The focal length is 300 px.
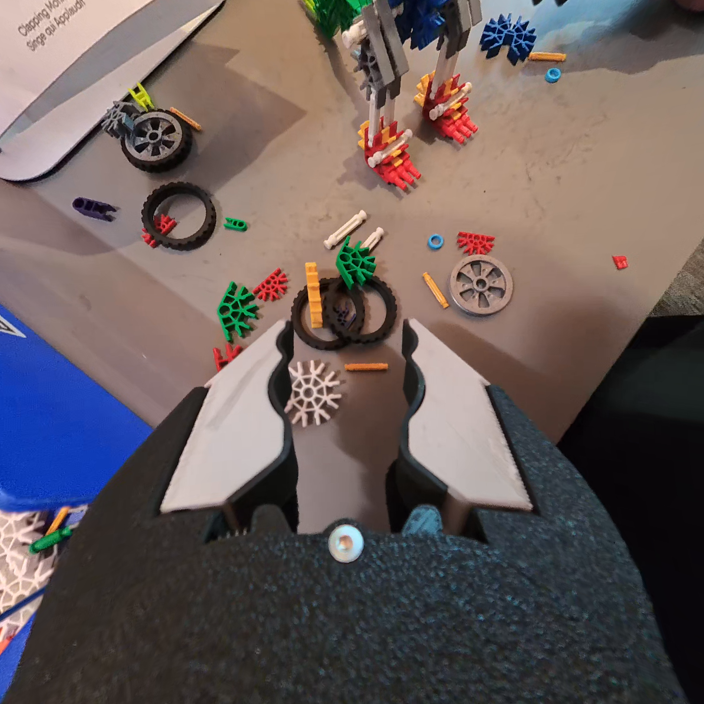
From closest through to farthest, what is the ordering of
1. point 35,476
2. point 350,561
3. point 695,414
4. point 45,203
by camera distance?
point 350,561 < point 35,476 < point 695,414 < point 45,203

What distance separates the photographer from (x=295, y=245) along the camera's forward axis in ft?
0.639

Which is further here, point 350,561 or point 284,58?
point 284,58

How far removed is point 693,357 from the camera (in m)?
0.164

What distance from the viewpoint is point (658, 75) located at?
0.214 metres

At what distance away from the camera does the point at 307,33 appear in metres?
0.224

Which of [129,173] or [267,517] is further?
[129,173]

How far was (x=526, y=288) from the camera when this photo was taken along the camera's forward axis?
0.189 meters

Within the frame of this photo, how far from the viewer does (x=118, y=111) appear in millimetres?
199

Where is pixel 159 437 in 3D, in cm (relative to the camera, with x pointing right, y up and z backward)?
(-4.9, -2.2, -7.6)

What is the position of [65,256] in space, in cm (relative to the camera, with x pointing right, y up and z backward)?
(-18.6, 6.2, -19.4)

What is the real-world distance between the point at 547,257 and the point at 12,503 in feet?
0.847

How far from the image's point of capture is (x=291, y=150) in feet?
0.679

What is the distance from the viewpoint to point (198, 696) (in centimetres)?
3.7

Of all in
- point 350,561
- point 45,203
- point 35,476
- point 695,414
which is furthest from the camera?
point 45,203

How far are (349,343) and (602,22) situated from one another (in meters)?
0.308

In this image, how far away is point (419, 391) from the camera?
0.093m

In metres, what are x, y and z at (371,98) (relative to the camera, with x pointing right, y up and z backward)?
(0.011, 0.137, -0.161)

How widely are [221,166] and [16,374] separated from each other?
0.166 meters

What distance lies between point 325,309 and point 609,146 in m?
0.226

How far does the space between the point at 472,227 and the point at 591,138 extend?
0.109m

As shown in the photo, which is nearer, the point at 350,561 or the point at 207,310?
the point at 350,561

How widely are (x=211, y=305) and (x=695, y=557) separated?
25.6cm
